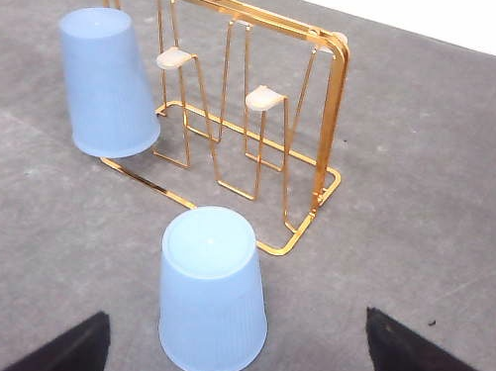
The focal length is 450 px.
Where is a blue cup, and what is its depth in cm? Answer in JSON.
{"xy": [109, 98], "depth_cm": 37.7}
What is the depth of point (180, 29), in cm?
66.5
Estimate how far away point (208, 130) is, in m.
0.412
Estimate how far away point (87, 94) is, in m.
0.375
